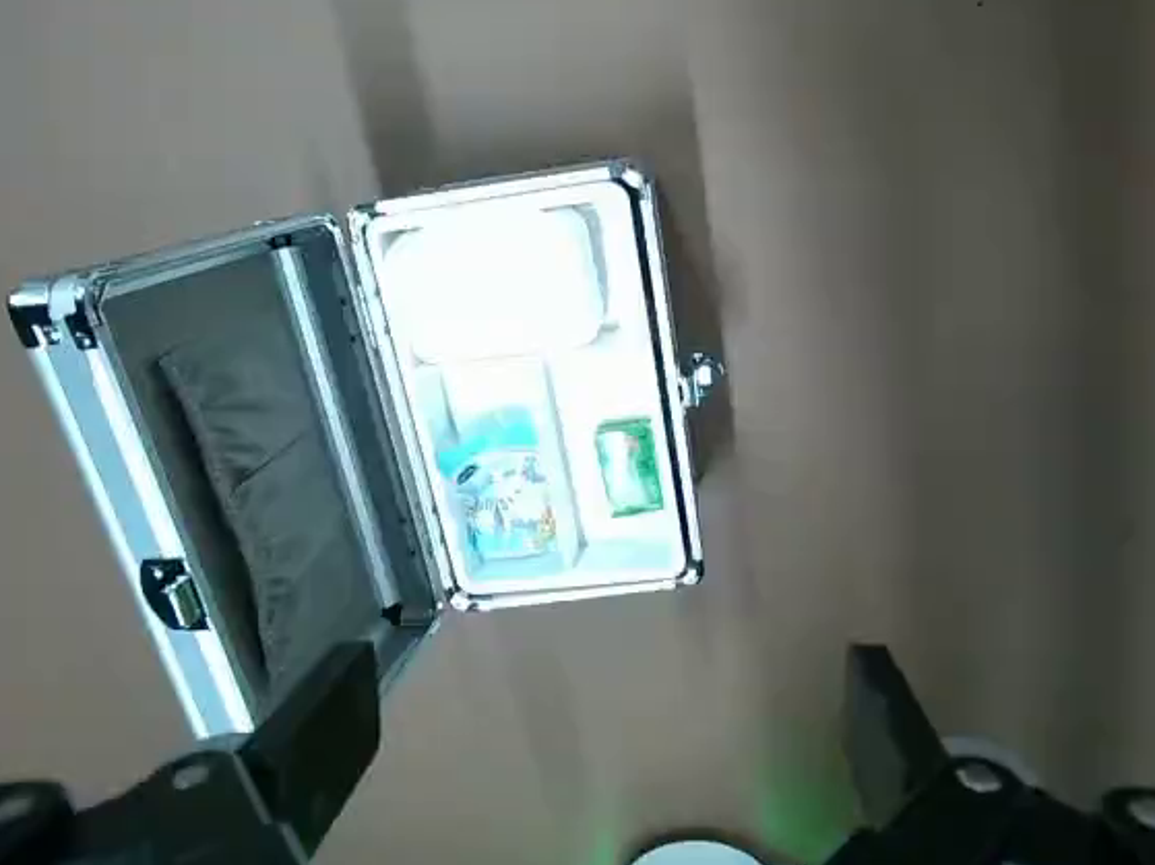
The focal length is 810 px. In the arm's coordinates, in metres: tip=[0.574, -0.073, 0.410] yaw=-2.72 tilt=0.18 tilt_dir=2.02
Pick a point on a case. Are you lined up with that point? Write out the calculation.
Case: at (358, 426)
Where the gripper would land: (649, 319)
Error right in the image ≈ -0.168 m
Error up in the image ≈ -0.059 m
Image right, in the arm's axes = (cos(yaw), sin(yaw)) = (cos(-2.72), sin(-2.72)) = (-0.912, -0.409)
Image up, in the arm's axes = (-sin(yaw), cos(yaw)) = (0.409, -0.912)
Move = error right × image right + error up × image up = -0.168 × (-0.912, -0.409) + (-0.059) × (0.409, -0.912) = (0.129, 0.123) m
Goal = tip + move = (0.574, -0.073) + (0.129, 0.123) = (0.703, 0.050) m
Distance to move = √(0.129² + 0.123²) = 0.178 m
Lined up (within 0.02 m)? 0.178 ≥ 0.02, so no
